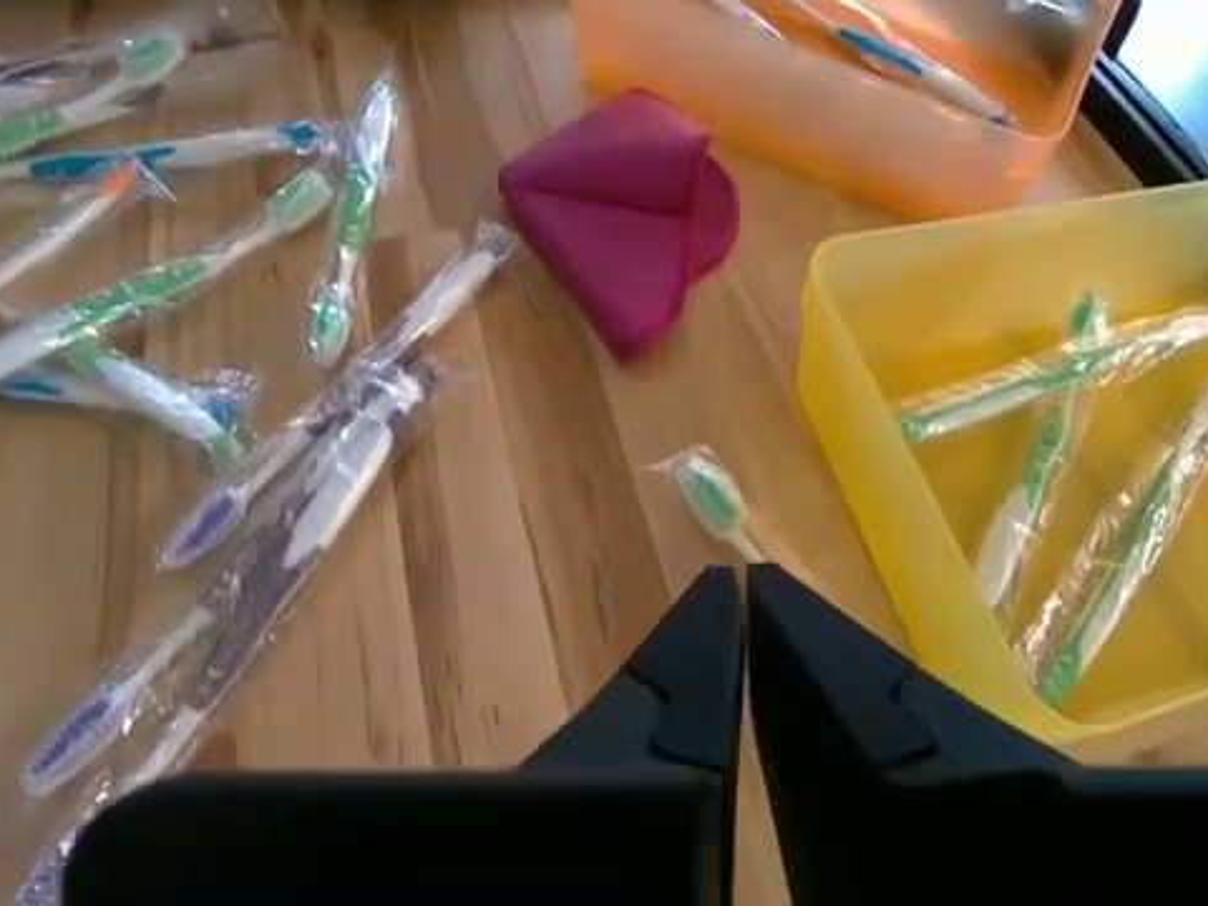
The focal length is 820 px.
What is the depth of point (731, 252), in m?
0.38
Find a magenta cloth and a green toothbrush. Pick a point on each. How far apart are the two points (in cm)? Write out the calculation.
Magenta cloth: pixel (617, 190), depth ≈ 37.1 cm
Green toothbrush: pixel (59, 335), depth ≈ 30.3 cm
Difference in the image plane ≈ 21.9 cm
Depth difference = 37.1 - 30.3 = 6.8 cm
Total distance = √(difference in the image plane² + depth difference²) = √(21.9² + 6.8²) = 22.9 cm
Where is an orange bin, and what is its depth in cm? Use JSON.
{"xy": [786, 96], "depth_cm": 39.0}
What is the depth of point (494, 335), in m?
0.34
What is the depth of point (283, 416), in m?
0.31
